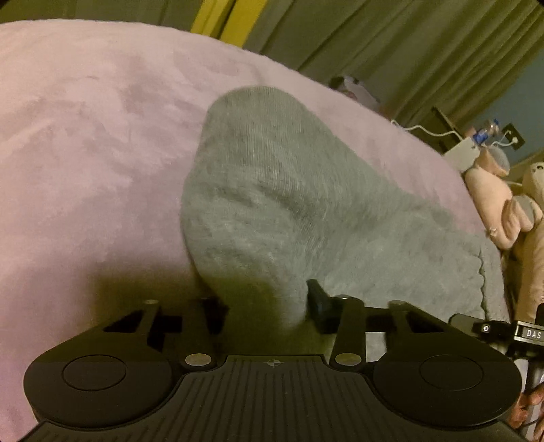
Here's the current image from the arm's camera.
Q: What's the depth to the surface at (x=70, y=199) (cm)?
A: 12.4 cm
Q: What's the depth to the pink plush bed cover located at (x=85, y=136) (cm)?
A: 14.4 cm
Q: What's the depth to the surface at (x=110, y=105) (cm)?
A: 16.5 cm
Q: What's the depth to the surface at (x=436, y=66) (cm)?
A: 94.7 cm
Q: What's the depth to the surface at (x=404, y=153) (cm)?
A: 40.2 cm
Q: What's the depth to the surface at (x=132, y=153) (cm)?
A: 15.7 cm
